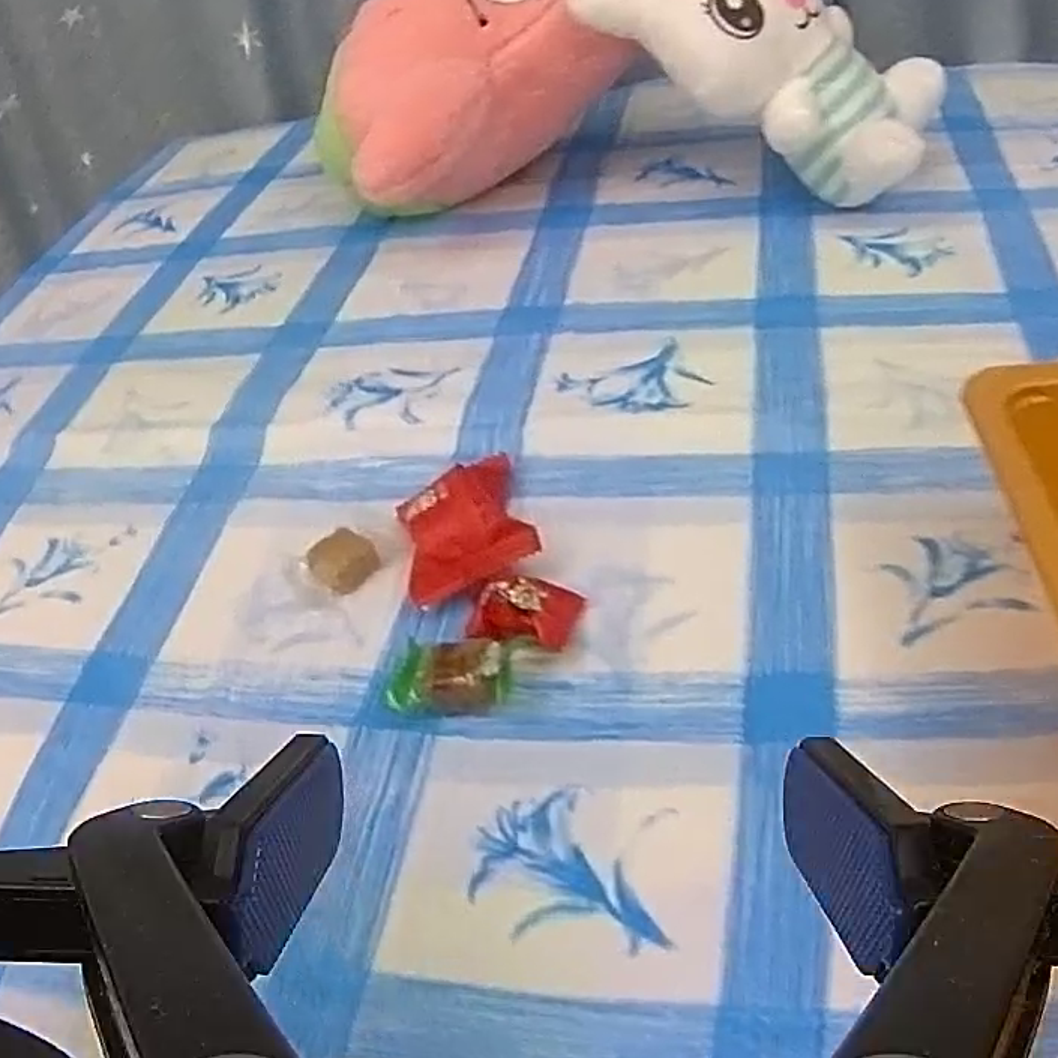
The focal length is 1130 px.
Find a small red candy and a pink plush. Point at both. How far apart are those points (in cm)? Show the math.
Small red candy: pixel (519, 607), depth: about 35.1 cm
Pink plush: pixel (461, 72), depth: about 54.2 cm
Offset across the image: about 25.1 cm
Depth offset = 54.2 - 35.1 = 19.1 cm
Total distance = sqrt(offset across the image^2 + depth offset^2) = sqrt(25.1^2 + 19.1^2) = 31.5 cm
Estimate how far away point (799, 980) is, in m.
0.256
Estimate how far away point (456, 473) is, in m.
0.393
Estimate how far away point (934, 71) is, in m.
0.541
